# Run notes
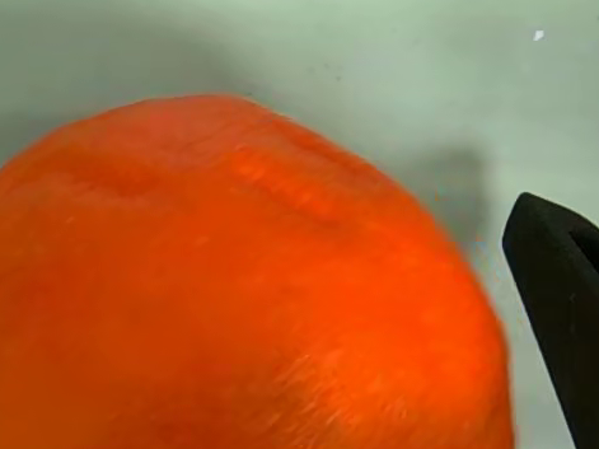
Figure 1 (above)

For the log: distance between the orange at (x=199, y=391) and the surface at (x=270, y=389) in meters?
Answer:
0.007 metres.
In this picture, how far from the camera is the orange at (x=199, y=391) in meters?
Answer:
0.080 metres.
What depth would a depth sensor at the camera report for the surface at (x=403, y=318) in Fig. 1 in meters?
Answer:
0.086 metres.
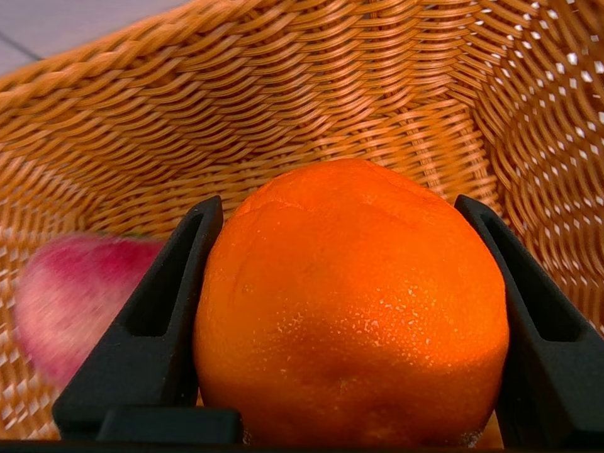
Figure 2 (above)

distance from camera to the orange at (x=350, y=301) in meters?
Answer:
0.072 metres.
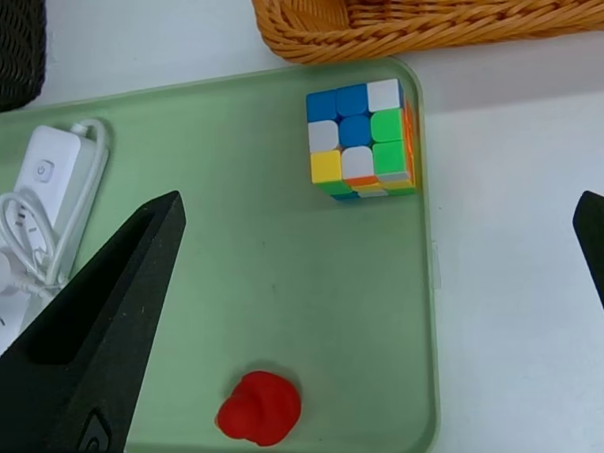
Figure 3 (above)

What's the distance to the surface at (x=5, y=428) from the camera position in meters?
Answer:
0.069 metres.
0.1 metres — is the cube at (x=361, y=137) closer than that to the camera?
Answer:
No.
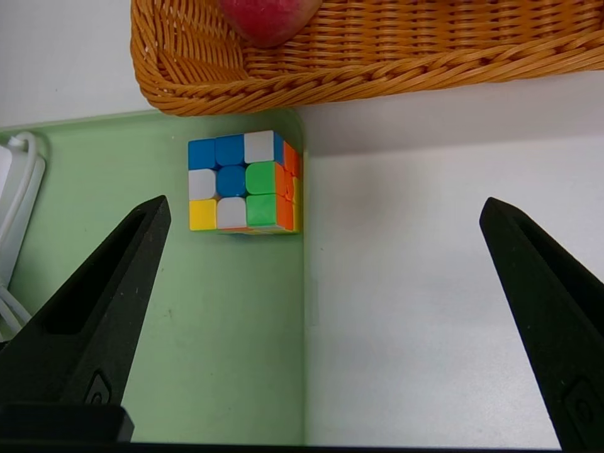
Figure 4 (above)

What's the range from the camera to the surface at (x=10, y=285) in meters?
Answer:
0.343 metres.
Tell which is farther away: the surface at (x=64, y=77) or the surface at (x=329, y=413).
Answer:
The surface at (x=64, y=77).
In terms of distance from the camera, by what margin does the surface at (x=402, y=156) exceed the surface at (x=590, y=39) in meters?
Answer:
0.106 metres.
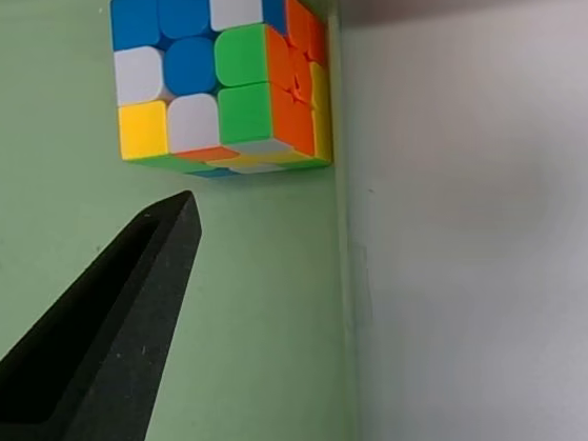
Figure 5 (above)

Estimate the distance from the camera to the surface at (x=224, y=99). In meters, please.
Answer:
0.225 metres.
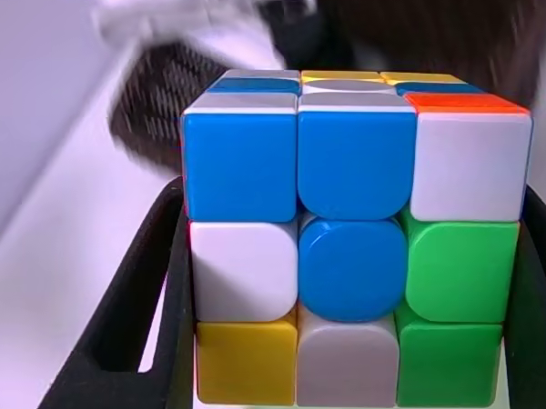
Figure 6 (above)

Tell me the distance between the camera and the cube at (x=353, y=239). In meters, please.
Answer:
0.112 metres.
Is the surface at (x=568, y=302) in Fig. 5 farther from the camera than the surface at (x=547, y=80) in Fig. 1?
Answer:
Yes.
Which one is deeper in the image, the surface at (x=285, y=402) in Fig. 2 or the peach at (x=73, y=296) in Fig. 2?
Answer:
The peach at (x=73, y=296) in Fig. 2.
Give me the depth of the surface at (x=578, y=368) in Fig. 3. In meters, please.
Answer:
0.291 metres.
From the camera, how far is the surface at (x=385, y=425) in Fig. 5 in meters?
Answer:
0.256 metres.
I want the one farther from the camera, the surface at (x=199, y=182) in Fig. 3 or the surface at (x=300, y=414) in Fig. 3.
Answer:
The surface at (x=199, y=182) in Fig. 3.
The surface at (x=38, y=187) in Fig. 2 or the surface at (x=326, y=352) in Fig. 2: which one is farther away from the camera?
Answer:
The surface at (x=38, y=187) in Fig. 2.
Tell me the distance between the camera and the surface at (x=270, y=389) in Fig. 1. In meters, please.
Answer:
0.081 metres.
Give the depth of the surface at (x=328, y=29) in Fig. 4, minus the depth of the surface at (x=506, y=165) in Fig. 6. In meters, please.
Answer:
0.177 metres.
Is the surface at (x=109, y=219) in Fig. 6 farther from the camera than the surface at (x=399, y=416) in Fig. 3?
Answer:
Yes.
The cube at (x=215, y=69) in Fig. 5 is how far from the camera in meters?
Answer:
0.227 metres.
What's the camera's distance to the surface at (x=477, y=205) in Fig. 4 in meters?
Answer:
0.267 metres.
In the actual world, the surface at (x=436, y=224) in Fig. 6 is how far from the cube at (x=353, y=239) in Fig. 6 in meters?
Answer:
0.016 metres.
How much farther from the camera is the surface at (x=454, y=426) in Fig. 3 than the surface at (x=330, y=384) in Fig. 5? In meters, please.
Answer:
0.040 metres.
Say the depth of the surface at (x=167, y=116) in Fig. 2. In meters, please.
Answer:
0.204 metres.
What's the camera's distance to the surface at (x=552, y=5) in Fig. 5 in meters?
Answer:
0.250 metres.
